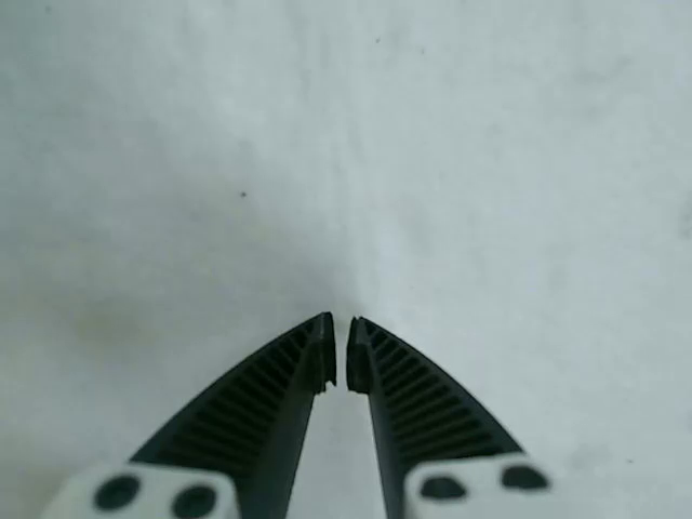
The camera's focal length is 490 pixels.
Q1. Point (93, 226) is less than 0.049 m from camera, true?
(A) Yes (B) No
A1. (B) No

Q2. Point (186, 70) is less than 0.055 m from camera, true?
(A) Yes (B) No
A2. (B) No

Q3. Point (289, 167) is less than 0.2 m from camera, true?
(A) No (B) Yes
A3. (B) Yes

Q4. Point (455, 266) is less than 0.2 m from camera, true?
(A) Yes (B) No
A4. (A) Yes

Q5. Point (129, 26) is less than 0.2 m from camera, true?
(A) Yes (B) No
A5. (A) Yes

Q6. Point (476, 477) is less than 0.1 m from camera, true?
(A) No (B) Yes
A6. (B) Yes

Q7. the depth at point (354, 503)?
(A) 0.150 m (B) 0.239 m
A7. (A) 0.150 m

